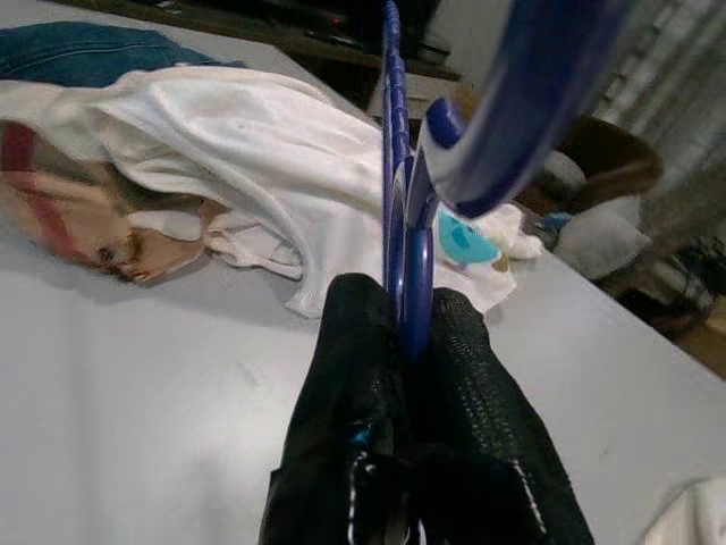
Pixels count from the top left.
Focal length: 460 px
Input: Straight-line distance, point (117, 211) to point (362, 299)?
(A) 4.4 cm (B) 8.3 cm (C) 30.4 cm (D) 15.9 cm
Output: (C)
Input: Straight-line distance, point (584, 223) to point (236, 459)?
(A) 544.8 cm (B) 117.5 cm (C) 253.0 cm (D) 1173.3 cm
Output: (B)
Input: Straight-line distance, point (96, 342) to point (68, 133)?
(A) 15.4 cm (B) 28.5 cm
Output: (A)
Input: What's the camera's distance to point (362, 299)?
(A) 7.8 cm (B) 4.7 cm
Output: (A)
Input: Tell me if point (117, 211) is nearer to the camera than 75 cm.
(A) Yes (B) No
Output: (A)
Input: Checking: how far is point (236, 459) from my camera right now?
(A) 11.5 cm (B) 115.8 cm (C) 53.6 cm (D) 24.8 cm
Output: (D)
